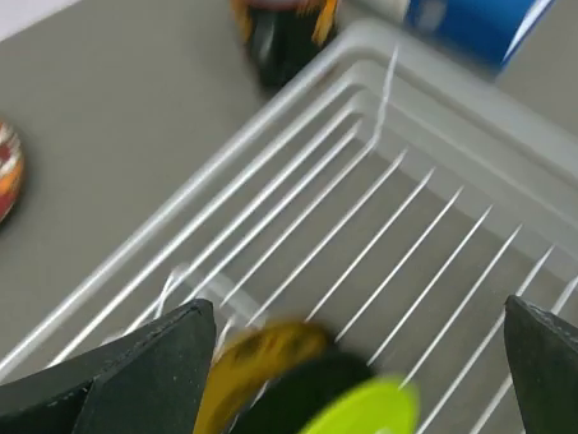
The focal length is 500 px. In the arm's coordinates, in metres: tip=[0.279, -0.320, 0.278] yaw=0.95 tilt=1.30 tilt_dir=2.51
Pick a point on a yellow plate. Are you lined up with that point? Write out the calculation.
Yellow plate: at (258, 356)
Spot straight below the gripper: (354, 385)
Offset right in the picture ≈ -0.058 m
Offset up in the picture ≈ 0.020 m
Picture right, in the arm's axes = (cos(yaw), sin(yaw)) = (cos(0.95), sin(0.95)) = (0.582, 0.813)
Picture up, in the arm's axes = (-sin(yaw), cos(yaw)) = (-0.813, 0.582)
Move = offset right × picture right + offset up × picture up = -0.058 × (0.582, 0.813) + 0.020 × (-0.813, 0.582) = (-0.050, -0.036) m
Goal = tip + move = (0.279, -0.320) + (-0.050, -0.036) = (0.229, -0.356) m
Distance to move = √((-0.050)² + (-0.036)²) = 0.062 m
Lined up (within 0.02 m)? 0.062 ≥ 0.02, so no
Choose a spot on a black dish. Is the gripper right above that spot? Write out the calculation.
Black dish: at (263, 429)
Spot straight below the gripper: (354, 385)
Offset right in the picture ≈ -0.050 m
Offset up in the picture ≈ -0.023 m
Picture right, in the arm's axes = (cos(yaw), sin(yaw)) = (cos(0.95), sin(0.95)) = (0.582, 0.813)
Picture up, in the arm's axes = (-sin(yaw), cos(yaw)) = (-0.813, 0.582)
Move = offset right × picture right + offset up × picture up = -0.050 × (0.582, 0.813) + (-0.023) × (-0.813, 0.582) = (-0.010, -0.054) m
Goal = tip + move = (0.279, -0.320) + (-0.010, -0.054) = (0.269, -0.374) m
Distance to move = √((-0.010)² + (-0.054)²) = 0.055 m
Lined up (within 0.02 m)? 0.055 ≥ 0.02, so no
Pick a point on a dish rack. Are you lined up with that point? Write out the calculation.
Dish rack: at (393, 197)
Spot straight below the gripper: (354, 385)
Offset right in the picture ≈ 0.035 m
Offset up in the picture ≈ 0.186 m
Picture right, in the arm's axes = (cos(yaw), sin(yaw)) = (cos(0.95), sin(0.95)) = (0.582, 0.813)
Picture up, in the arm's axes = (-sin(yaw), cos(yaw)) = (-0.813, 0.582)
Move = offset right × picture right + offset up × picture up = 0.035 × (0.582, 0.813) + 0.186 × (-0.813, 0.582) = (-0.131, 0.137) m
Goal = tip + move = (0.279, -0.320) + (-0.131, 0.137) = (0.148, -0.183) m
Distance to move = √((-0.131)² + 0.137²) = 0.190 m
Lined up (within 0.02 m)? 0.190 ≥ 0.02, so no
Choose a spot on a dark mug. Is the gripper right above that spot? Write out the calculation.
Dark mug: at (283, 33)
Spot straight below the gripper: (354, 385)
Offset right in the picture ≈ -0.062 m
Offset up in the picture ≈ 0.296 m
Picture right, in the arm's axes = (cos(yaw), sin(yaw)) = (cos(0.95), sin(0.95)) = (0.582, 0.813)
Picture up, in the arm's axes = (-sin(yaw), cos(yaw)) = (-0.813, 0.582)
Move = offset right × picture right + offset up × picture up = -0.062 × (0.582, 0.813) + 0.296 × (-0.813, 0.582) = (-0.277, 0.122) m
Goal = tip + move = (0.279, -0.320) + (-0.277, 0.122) = (0.002, -0.198) m
Distance to move = √((-0.277)² + 0.122²) = 0.303 m
Lined up (within 0.02 m)? 0.303 ≥ 0.02, so no
